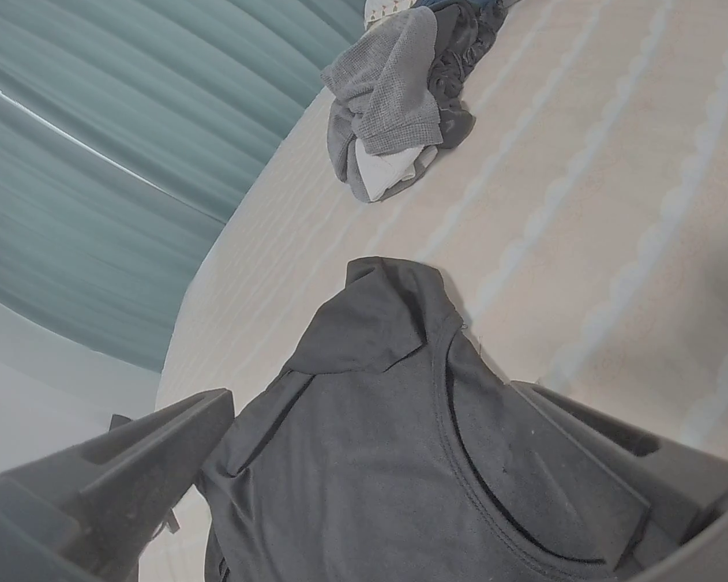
Query: Could you estimate how far the spot at <261, 415> is from the camera?
Result: Around 36.8 centimetres.
Query: Could you estimate how far the spot at <561, 121> is from the camera?
Result: Around 19.4 centimetres.
Query: Could you estimate how far the spot at <294, 41> is from the camera?
Result: Around 108.2 centimetres.
Query: Could you estimate how far the spot at <476, 207> is from the camera?
Result: Around 24.0 centimetres.
Query: Could you estimate how far the spot at <192, 458> is from the camera?
Result: Around 7.3 centimetres.
Query: Could you estimate how far the spot at <171, 168> is from the camera?
Result: Around 131.3 centimetres.
